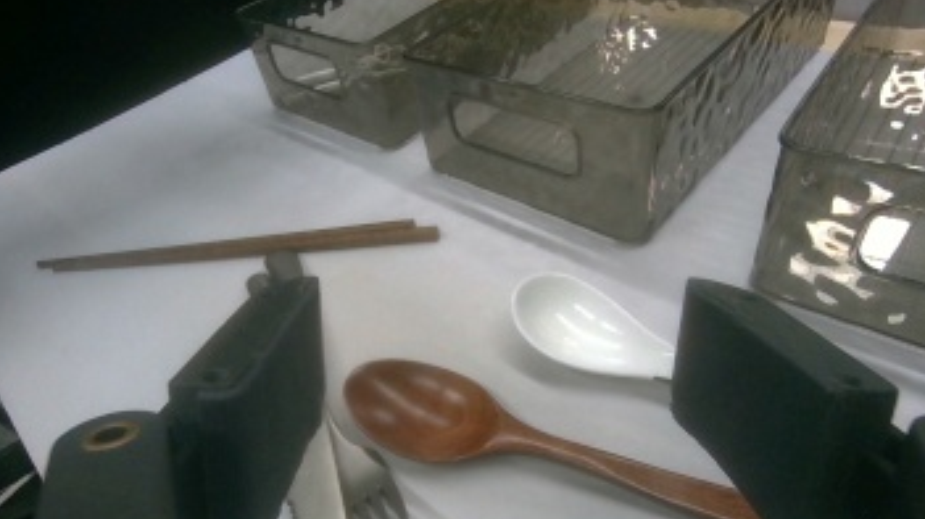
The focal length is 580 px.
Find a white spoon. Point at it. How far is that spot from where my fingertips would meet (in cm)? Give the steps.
Where the fingertips would meet: pixel (492, 307), depth ≈ 11.2 cm
White spoon: pixel (573, 322), depth ≈ 24.6 cm
Forward = object depth - fingertip depth = 24.6 - 11.2 = 13.4 cm
Right of the fingertips ≈ 4.5 cm
Down from the fingertips ≈ 1.4 cm
Straight-line distance = √(forward² + right² + down²) = √(13.4² + 4.5² + 1.4²) = 14.2 cm
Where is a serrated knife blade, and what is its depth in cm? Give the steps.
Position in the image: (314, 493)
Opposite edges: (294, 516), (343, 506)
Apparent size = √((343 - 294)² + (516 - 506)²) = 50 px
Real size ≈ 1.7 cm
Depth = focal length × real size / apparent size = 580 × 1.7 / 50 = 19.7 cm
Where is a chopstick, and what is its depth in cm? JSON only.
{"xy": [388, 233], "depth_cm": 32.7}
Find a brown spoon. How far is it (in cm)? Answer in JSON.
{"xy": [425, 412], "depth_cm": 21.9}
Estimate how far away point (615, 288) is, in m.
0.27
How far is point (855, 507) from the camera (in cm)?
7.0
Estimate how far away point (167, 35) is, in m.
0.70
